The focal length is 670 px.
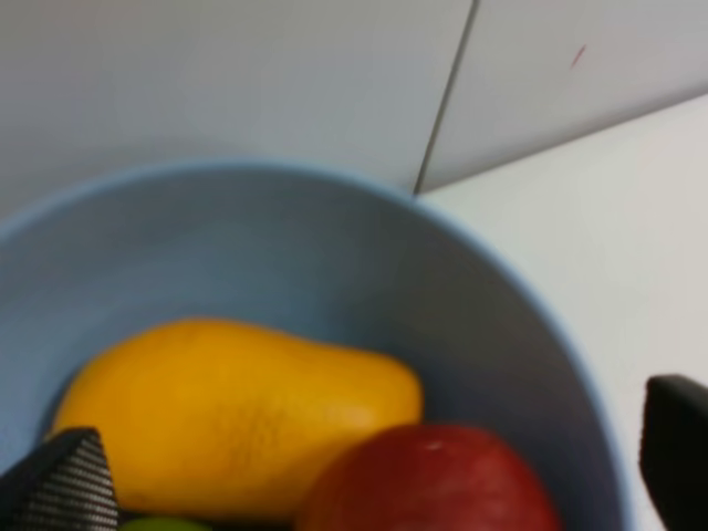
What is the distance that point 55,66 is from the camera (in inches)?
8.39

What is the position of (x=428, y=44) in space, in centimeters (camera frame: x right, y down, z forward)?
(2.9, -9.6, 28.8)

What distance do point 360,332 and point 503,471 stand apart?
9.9 centimetres

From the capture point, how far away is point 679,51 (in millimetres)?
402

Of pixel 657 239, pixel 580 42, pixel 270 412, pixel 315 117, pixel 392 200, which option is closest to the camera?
pixel 270 412

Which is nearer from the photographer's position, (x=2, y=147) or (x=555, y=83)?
(x=2, y=147)

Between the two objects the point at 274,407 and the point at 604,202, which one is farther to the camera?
the point at 604,202

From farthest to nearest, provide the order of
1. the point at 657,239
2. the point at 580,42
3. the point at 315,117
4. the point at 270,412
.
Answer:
1. the point at 657,239
2. the point at 580,42
3. the point at 315,117
4. the point at 270,412

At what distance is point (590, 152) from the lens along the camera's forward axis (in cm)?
41.5

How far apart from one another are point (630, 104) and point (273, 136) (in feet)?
0.835

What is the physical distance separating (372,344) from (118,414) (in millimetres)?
106

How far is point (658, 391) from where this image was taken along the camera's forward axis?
0.114 metres

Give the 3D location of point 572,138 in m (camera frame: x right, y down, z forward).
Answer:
(0.135, -0.083, 0.429)

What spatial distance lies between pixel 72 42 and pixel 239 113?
2.82 inches

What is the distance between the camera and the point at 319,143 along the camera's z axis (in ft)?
1.005

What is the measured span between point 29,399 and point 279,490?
0.093 meters

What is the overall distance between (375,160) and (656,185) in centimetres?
18.2

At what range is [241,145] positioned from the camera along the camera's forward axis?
0.928 ft

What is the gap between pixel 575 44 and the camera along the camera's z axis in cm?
34.2

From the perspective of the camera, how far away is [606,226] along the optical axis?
0.380m

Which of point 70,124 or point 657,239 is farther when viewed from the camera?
point 657,239

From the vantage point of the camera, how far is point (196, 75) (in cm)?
24.2

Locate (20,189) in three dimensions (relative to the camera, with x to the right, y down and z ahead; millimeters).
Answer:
(-124, -29, 247)
